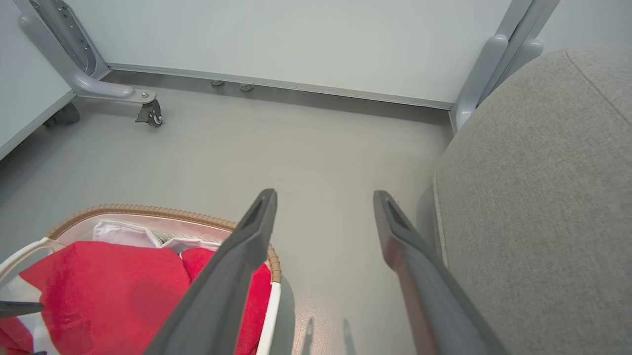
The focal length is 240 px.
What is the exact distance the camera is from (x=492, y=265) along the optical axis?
0.690ft

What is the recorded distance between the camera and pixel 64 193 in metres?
0.492

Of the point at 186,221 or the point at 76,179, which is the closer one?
the point at 186,221

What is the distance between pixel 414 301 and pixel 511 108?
263 millimetres

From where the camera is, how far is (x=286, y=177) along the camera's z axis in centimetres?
52.0

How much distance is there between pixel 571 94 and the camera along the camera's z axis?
18.9 cm

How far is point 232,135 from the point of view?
59.7 cm

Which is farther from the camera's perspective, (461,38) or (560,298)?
(461,38)

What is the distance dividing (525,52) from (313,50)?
412 mm

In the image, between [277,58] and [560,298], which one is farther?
[277,58]

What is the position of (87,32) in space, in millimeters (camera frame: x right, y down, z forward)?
(-579, -368, 585)

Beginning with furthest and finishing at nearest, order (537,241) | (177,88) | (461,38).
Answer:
1. (177,88)
2. (461,38)
3. (537,241)

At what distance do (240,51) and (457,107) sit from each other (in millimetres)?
511

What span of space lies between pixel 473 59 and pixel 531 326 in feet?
1.621

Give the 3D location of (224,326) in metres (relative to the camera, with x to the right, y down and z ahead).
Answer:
(-0.023, 0.038, 0.060)

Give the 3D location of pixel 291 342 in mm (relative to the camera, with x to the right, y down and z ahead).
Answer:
(-34, 238, 342)

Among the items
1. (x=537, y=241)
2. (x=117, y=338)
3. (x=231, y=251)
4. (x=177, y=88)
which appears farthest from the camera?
(x=177, y=88)

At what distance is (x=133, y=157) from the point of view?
550 millimetres

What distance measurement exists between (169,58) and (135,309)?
597 millimetres

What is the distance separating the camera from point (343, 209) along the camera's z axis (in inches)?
18.68

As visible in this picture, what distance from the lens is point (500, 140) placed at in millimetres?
236

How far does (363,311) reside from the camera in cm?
36.7

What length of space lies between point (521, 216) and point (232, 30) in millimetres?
595
